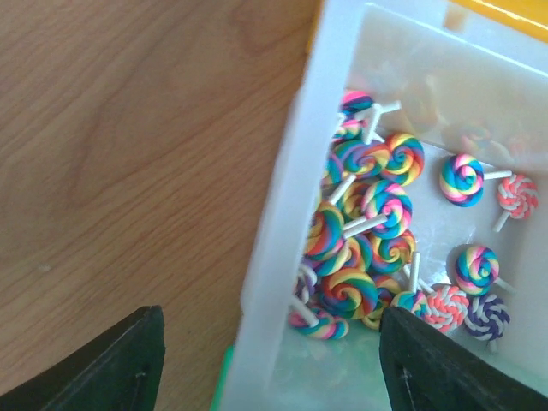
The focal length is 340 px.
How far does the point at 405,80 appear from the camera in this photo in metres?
0.12

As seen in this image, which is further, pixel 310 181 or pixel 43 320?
pixel 43 320

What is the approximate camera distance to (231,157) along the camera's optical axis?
157 mm

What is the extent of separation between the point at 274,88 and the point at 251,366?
124 millimetres

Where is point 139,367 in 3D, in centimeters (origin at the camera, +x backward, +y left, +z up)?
(-7.9, 3.1, -3.8)

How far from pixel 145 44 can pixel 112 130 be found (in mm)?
41

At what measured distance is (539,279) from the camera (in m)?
0.17

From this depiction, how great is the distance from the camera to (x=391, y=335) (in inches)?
3.39

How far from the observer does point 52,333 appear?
0.14m

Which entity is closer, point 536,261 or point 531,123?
point 531,123

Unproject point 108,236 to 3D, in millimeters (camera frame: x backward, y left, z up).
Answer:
(-148, 72, -13)

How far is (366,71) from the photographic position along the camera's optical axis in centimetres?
11.8

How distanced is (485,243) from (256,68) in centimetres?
14.9

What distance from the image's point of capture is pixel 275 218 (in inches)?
3.28

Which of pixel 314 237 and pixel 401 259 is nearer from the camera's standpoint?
pixel 314 237

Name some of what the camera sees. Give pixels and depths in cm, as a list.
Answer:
- white bin (282, 215): 8.3 cm
- wooden worktop (129, 154): 14.9 cm

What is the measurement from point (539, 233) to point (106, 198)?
0.728 ft

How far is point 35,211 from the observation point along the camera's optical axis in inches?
5.62
